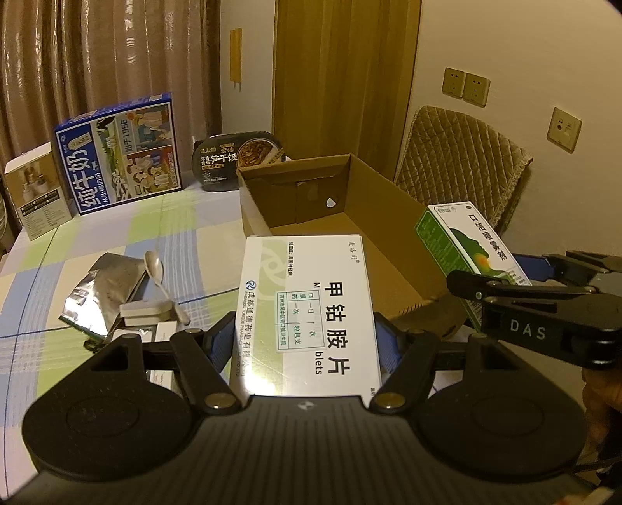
closer one? the point at 400,194 / the white medicine box located at 311,311 Answer: The white medicine box located at 311,311.
So how far away from us is the point at 430,223 in this picture? Answer: 8.5 inches.
I need the actual distance from the blue carton located at 117,155 to the white medicine box located at 311,311, not the on-screen one. Answer: 23.8 inches.
Quick check: how far is the point at 400,194 from the point at 430,223? Answer: 8.3 inches.
